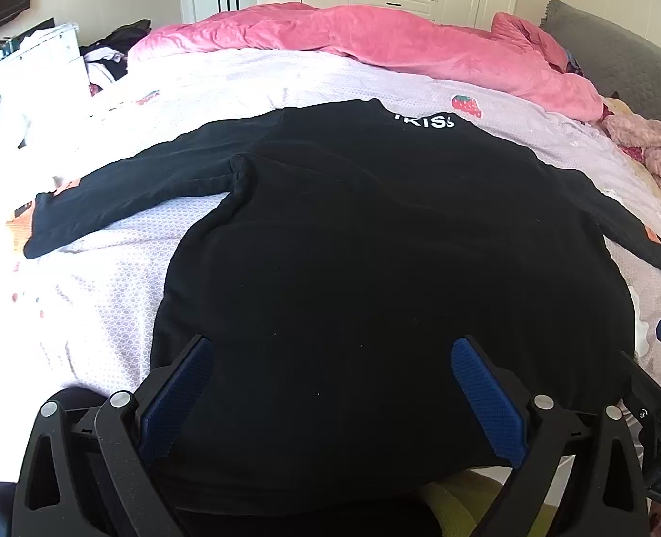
> Depth estimate for the point at x=268, y=313, please.
0.176 metres
> In the actual world, the bed at x=283, y=74 is how far from the point at x=215, y=294?
0.463 metres
> Guess how far the bed at x=283, y=74 is from the lens.
0.451 metres
> What is the depth value of the point at x=366, y=314?
0.182 metres
